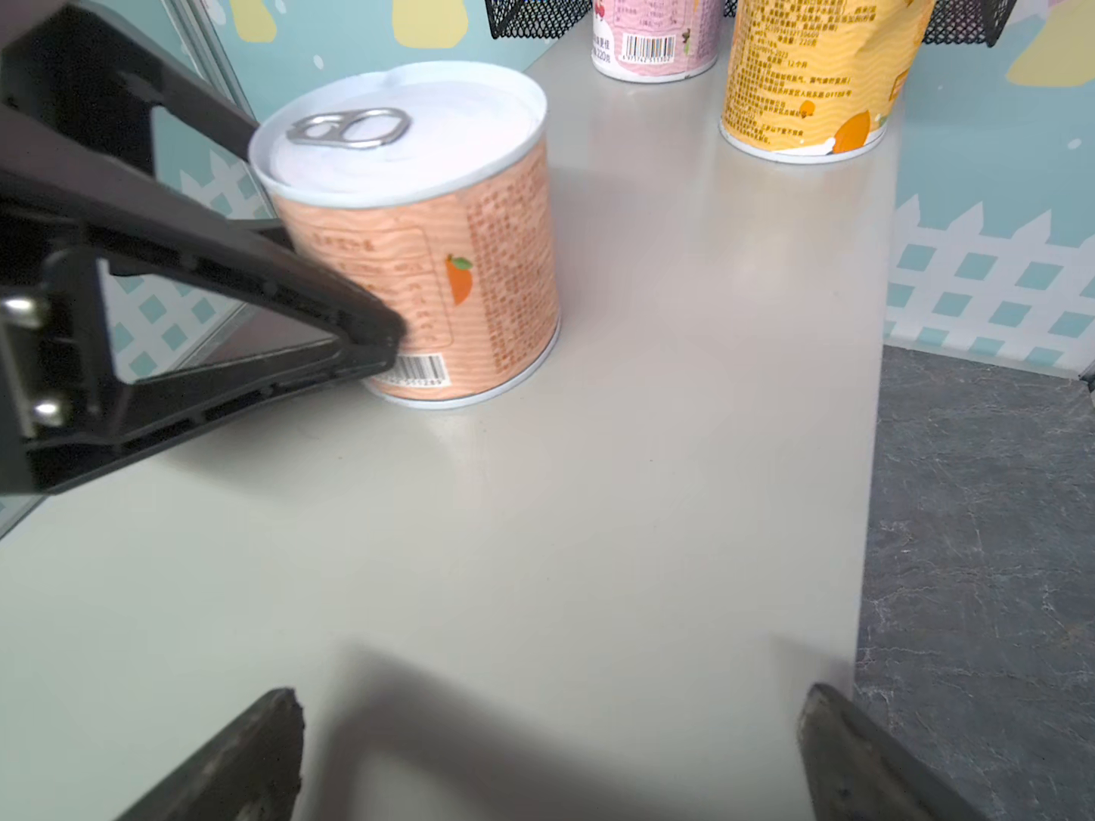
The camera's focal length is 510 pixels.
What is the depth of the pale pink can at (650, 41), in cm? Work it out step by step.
Physical size ≈ 6.9 cm
Edges: (593, 41), (718, 41)
Apparent size = 718 - 593 = 125 px
Distance = focal length × physical size / apparent size = 510 × 6.9 / 125 = 28.2 cm
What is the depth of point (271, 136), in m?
0.127
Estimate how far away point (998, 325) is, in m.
0.614
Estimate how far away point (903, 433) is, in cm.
56.0
